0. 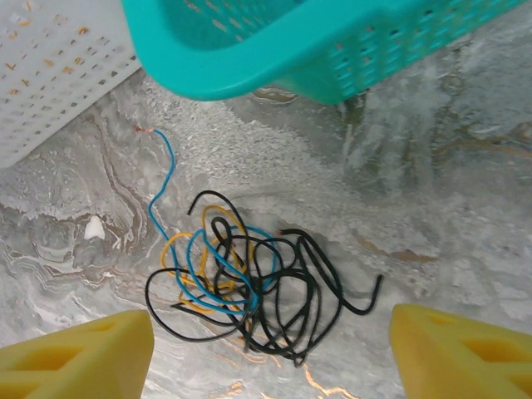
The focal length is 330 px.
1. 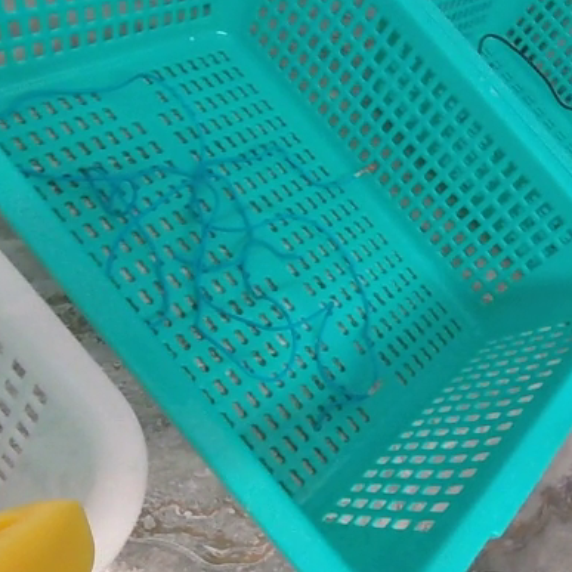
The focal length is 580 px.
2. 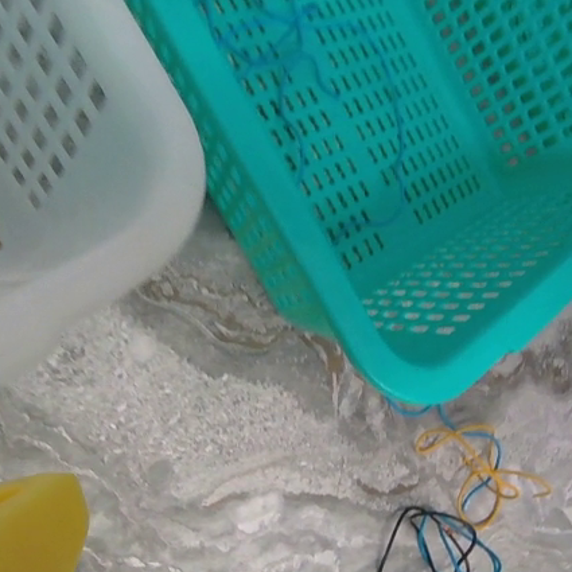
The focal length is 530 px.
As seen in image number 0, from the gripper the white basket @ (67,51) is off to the left.
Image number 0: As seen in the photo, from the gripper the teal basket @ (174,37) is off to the left.
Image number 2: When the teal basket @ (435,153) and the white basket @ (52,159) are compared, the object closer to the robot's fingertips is the white basket.
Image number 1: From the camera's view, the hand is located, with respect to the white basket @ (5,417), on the right.
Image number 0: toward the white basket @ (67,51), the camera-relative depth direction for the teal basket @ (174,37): farther
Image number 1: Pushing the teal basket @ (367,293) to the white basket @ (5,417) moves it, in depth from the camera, closer
